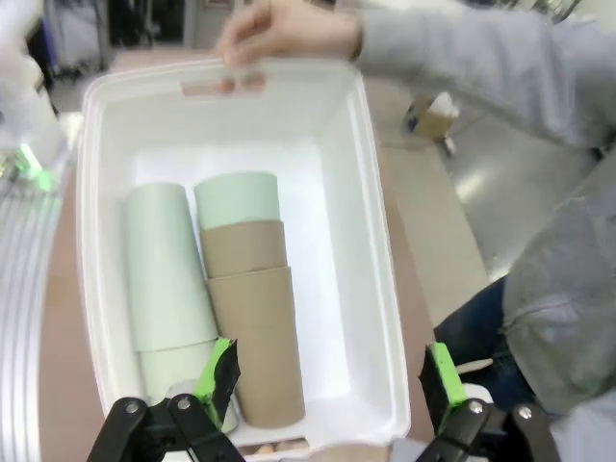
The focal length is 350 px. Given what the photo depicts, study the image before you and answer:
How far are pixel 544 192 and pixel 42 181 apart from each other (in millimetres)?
2601

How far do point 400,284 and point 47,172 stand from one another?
2.661 feet

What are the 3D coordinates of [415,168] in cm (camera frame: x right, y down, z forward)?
(63.7, -39.9, 186.5)

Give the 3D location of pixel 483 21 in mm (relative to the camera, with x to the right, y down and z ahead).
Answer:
(172, -206, 254)

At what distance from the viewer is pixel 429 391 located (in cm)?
11.3

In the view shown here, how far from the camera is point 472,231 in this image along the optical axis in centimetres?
170.9

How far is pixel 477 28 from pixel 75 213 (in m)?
0.614

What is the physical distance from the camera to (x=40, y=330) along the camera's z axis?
411 millimetres

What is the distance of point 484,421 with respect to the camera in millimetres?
80

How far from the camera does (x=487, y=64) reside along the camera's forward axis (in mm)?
266

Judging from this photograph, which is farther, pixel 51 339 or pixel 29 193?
pixel 29 193

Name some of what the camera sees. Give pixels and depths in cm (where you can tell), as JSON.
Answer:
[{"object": "basket", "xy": [375, 241]}, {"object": "cups", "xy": [245, 308], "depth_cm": 26.0}]

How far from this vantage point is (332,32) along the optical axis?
0.834 ft

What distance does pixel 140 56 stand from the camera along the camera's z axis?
0.705m

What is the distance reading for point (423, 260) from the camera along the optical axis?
1.571 m

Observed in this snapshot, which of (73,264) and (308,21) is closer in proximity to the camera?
(308,21)

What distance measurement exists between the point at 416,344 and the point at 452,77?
347mm

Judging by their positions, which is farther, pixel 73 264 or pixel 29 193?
pixel 29 193
